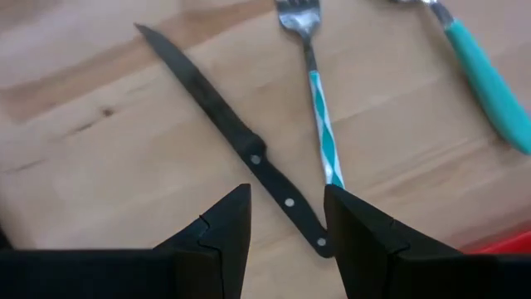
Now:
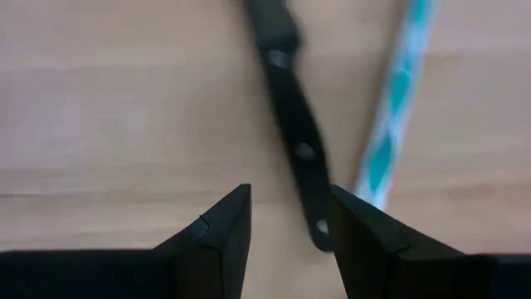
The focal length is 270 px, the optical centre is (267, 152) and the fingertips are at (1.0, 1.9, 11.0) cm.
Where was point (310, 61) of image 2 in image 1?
[275, 153]
